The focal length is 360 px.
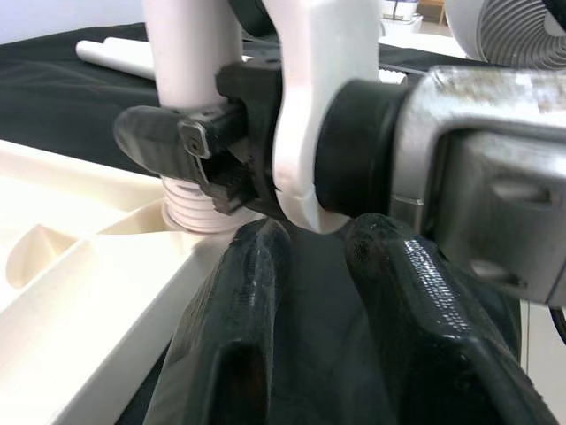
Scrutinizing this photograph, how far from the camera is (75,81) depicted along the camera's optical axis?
0.43 metres

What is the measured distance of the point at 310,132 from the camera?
0.328 ft

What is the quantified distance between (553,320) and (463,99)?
188 mm

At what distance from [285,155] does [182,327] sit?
5.6 centimetres

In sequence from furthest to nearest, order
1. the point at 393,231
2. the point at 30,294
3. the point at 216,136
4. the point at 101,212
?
the point at 101,212 > the point at 30,294 > the point at 216,136 > the point at 393,231

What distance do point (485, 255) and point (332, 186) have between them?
4.4 cm

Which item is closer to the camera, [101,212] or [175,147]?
[175,147]

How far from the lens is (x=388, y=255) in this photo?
7.2 cm

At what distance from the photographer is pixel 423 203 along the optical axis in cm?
9.5

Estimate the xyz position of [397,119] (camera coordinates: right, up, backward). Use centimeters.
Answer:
(2.9, 2.4, -9.4)

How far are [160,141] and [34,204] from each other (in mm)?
151

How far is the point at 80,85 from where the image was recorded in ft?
1.37

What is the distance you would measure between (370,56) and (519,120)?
50mm

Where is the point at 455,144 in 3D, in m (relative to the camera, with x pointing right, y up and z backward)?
(0.041, 0.016, -0.087)

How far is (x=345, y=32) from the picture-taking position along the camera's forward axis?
97 millimetres

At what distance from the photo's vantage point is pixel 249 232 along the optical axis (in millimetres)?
86

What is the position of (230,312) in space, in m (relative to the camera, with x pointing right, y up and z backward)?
(-0.009, -0.017, -0.061)

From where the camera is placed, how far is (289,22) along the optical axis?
0.09 meters

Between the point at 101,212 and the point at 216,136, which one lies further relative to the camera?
the point at 101,212

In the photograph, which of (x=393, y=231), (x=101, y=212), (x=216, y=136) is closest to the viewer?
(x=393, y=231)

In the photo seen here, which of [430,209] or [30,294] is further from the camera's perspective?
[30,294]

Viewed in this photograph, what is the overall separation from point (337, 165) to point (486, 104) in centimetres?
3.9

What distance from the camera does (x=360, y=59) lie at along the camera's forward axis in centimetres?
10.6
